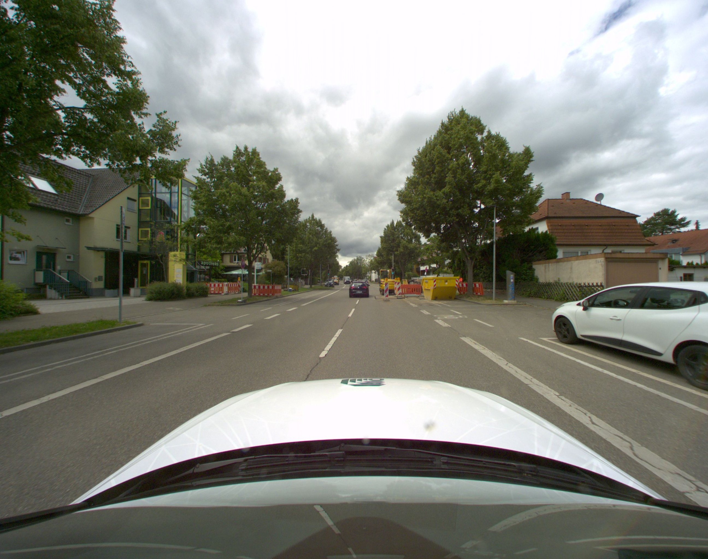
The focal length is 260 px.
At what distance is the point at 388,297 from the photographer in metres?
21.9

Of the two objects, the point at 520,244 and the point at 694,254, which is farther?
the point at 694,254

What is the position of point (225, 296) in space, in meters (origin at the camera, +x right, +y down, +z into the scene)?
(-11.86, 1.60, 23.59)

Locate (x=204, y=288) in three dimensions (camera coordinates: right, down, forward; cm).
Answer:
(-1248, 86, 2145)

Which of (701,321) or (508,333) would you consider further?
(508,333)

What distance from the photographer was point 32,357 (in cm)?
565

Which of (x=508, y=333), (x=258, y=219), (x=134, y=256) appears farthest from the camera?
(x=134, y=256)

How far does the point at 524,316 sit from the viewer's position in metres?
10.2

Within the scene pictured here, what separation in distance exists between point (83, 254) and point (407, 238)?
41732mm

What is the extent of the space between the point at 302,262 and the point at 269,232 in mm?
21704

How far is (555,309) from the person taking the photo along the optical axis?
652 centimetres

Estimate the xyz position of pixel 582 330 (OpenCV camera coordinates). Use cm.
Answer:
(481, 111, 570)

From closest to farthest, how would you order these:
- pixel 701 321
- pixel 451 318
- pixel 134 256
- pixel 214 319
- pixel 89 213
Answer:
pixel 701 321
pixel 451 318
pixel 214 319
pixel 89 213
pixel 134 256

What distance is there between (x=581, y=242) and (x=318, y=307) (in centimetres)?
2393

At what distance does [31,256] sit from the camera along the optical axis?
1756 centimetres

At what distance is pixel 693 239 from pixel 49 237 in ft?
265

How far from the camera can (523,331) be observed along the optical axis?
7.50 m

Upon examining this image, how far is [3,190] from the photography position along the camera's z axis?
710 centimetres

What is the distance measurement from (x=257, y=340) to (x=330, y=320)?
367 centimetres

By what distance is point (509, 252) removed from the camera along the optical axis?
19732 mm

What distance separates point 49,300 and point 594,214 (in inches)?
1696

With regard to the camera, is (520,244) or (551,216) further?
(551,216)

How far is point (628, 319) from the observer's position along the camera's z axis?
15.2 ft
